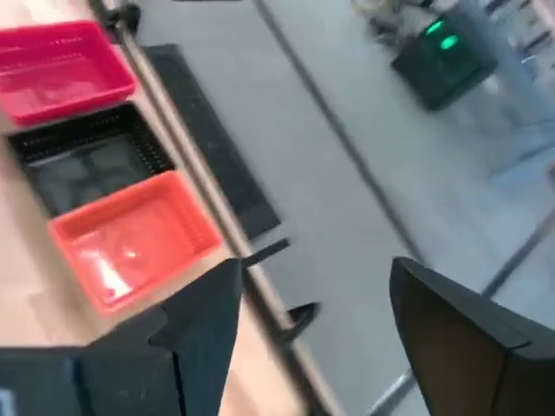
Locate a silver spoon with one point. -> not in frame
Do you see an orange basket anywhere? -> yes
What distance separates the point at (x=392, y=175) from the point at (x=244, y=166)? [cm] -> 144 centimeters
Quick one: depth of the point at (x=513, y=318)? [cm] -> 7 centimeters
